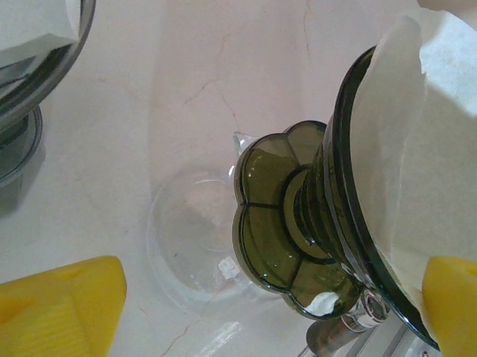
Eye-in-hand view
Which lateral direction should the end effector move to get clear of the white coffee filter at <455, 173>?
=> left
Is the gripper's alignment error with respect to the olive-green dripper at <281, 225> at most 0.02 meters? Write 1 for yes and 0 for no.
=> 0
